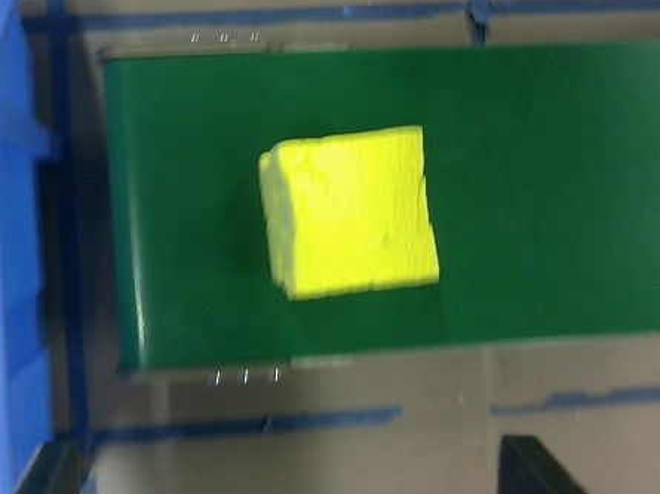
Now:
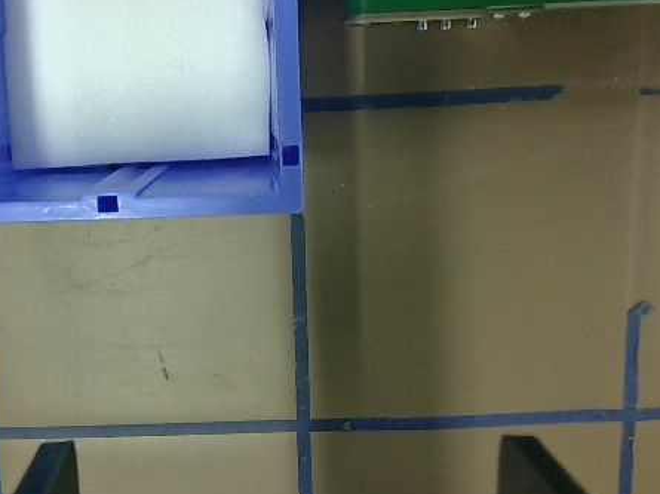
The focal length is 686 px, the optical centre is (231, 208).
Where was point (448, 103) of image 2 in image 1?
[272, 429]
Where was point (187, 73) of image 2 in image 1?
out of view
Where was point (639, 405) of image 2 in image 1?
out of view
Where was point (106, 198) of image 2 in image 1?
out of view
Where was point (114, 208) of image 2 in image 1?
out of view
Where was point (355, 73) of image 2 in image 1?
[159, 397]
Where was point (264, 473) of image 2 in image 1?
out of view
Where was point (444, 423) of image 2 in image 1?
out of view
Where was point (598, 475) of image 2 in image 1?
out of view
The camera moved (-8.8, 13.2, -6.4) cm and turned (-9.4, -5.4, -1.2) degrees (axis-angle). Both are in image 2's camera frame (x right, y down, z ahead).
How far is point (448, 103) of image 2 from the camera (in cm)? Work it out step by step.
Match in image 1: (272, 429)
Lens distortion: small
With the camera's turn undone = (272, 429) rotated by (9.4, 5.4, 1.2) degrees = (331, 313)
Parallax in y = 313 − 103 = 210 px
Pixels from centre = 313 − 208 = 105 px
Depth = (focal length × move down − pixels from centre × move ahead) ÷ parallax = (686 × 13.2 − 105 × (-6.4)) ÷ 210 = (9055.2 − (-672)) ÷ 210 = 9727.2 ÷ 210 = 46.3 cm
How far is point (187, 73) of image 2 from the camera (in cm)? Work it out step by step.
Match in image 1: out of view, so can't triangulate
Estimated depth ≈ 43.9 cm
